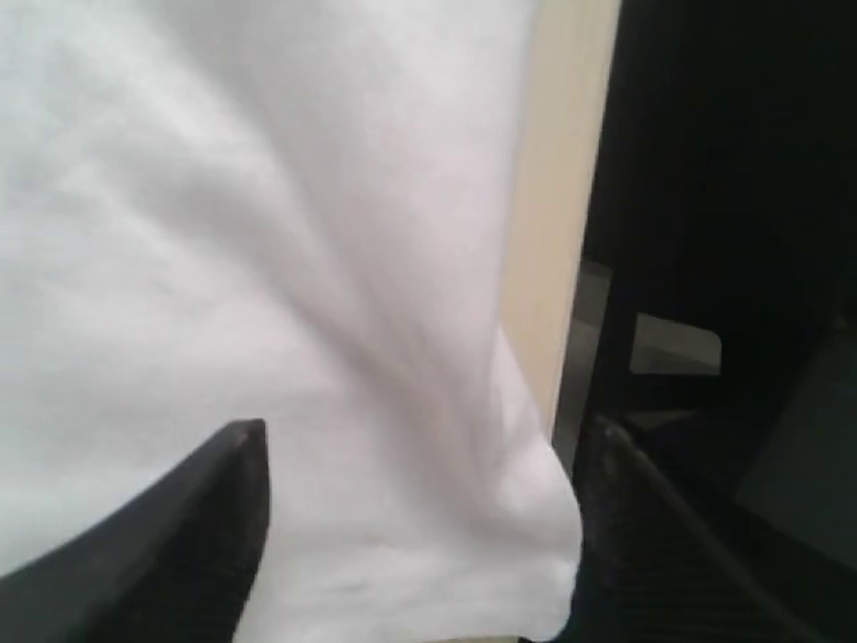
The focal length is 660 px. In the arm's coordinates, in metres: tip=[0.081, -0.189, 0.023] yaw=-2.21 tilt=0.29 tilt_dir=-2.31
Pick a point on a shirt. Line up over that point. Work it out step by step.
Shirt: pixel (268, 202)
Going straight down, the gripper lands at: (392, 381)
Gap right in the image ~ -0.024 m
Gap up in the image ~ 0.042 m
Image right, in the arm's axes = (cos(yaw), sin(yaw)) = (cos(-2.21), sin(-2.21)) = (-0.597, -0.803)
Image up, in the arm's axes = (-sin(yaw), cos(yaw)) = (0.803, -0.597)
Move = gap right * image right + gap up * image up = -0.024 * (-0.597, -0.803) + 0.042 * (0.803, -0.597) = (0.048, -0.006) m
Target = tip + move = (0.081, -0.189) + (0.048, -0.006) = (0.129, -0.195) m
Length of the move = sqrt(0.048**2 + (-0.006)**2) = 0.048 m
Lined up before moving (within 0.02 m)? 0.048 >= 0.02, so no
